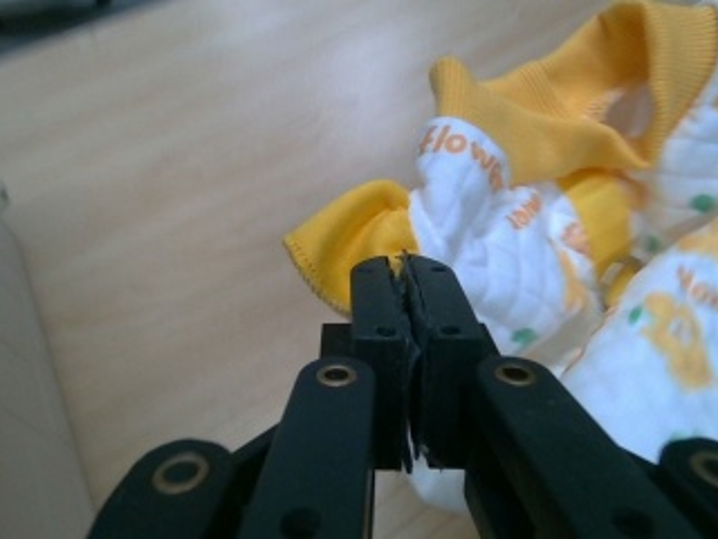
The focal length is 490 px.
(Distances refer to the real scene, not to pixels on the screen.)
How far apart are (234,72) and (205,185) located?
0.321ft

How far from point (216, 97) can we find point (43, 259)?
13.5cm

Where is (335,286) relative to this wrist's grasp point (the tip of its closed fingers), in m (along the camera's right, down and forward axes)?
(-0.014, -0.003, 0.028)

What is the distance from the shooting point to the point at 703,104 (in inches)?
6.47

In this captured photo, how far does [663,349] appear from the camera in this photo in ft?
0.398

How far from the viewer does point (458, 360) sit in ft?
0.251

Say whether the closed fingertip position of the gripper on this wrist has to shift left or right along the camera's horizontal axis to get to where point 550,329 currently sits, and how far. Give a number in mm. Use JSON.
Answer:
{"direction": "right", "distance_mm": 57}

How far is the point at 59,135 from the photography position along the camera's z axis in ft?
0.913

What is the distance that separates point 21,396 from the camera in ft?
0.470

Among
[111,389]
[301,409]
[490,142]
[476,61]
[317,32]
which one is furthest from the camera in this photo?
[317,32]

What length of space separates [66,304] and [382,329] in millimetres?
186

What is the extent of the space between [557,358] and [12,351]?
0.590 ft

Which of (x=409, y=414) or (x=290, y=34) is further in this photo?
(x=290, y=34)

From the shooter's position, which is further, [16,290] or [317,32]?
[317,32]

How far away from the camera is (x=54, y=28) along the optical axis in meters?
1.422

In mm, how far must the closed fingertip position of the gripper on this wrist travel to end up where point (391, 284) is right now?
15

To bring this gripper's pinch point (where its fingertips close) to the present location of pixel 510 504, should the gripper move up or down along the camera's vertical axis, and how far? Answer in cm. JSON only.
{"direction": "down", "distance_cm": 2.4}

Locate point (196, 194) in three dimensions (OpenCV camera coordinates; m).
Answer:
(-0.083, -0.038, 0.246)

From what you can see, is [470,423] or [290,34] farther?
[290,34]

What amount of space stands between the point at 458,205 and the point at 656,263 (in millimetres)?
60

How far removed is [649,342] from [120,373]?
183 mm

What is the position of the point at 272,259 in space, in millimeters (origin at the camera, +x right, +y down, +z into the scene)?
(-39, -5, 221)

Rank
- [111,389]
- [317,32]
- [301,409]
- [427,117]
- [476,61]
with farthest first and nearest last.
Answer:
1. [317,32]
2. [476,61]
3. [427,117]
4. [111,389]
5. [301,409]

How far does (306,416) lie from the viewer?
0.063 metres

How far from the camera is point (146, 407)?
184 millimetres

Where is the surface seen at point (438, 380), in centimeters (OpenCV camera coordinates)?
(1.3, 1.8, 7.7)

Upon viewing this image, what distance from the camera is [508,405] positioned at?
0.064 metres
